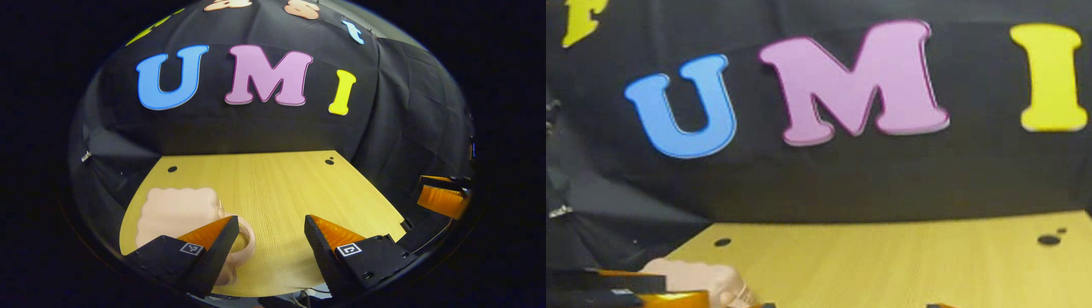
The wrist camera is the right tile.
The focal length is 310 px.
the point at [970, 38] vs the point at [874, 204] farther	the point at [874, 204]
camera distance difference the point at [649, 141] vs the point at [1010, 126]	0.229 meters
camera-to-point at [964, 299] distance	0.451 meters
estimated 3D distance, the point at [970, 38] to the point at [874, 204]	0.519 meters
Euclidean distance the point at [856, 161] to the point at [1002, 6]	0.554 meters
distance between the point at [1010, 126] and the point at [649, 141]	0.963 meters
depth at the point at [856, 161]	0.732 meters
